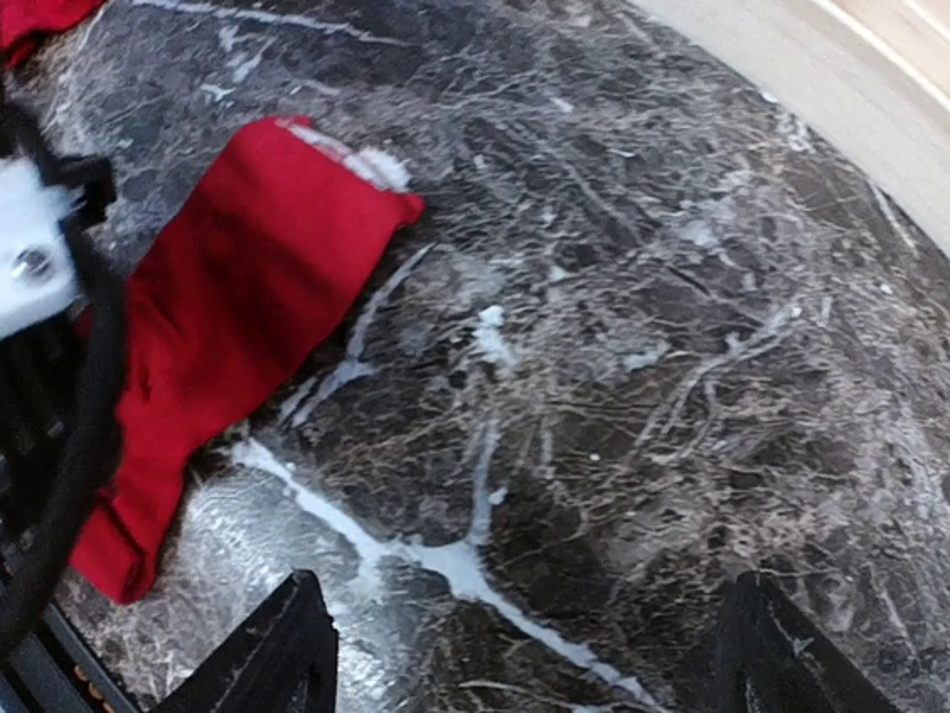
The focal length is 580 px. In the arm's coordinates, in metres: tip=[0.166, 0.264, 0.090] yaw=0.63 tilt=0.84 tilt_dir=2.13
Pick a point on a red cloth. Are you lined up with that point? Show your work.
Red cloth: at (248, 278)
Spot straight below the gripper: (508, 576)
Offset right in the picture ≈ -0.085 m
Offset up in the picture ≈ 0.089 m
Picture right, in the arm's axes = (cos(yaw), sin(yaw)) = (cos(0.63), sin(0.63)) = (0.808, 0.589)
Picture up, in the arm's axes = (-sin(yaw), cos(yaw)) = (-0.589, 0.808)
Move = offset right × picture right + offset up × picture up = -0.085 × (0.808, 0.589) + 0.089 × (-0.589, 0.808) = (-0.121, 0.022) m
Target = tip + move = (0.166, 0.264) + (-0.121, 0.022) = (0.045, 0.286) m
Distance to move = √((-0.121)² + 0.022²) = 0.123 m
Lined up (within 0.02 m)? 0.123 ≥ 0.02, so no
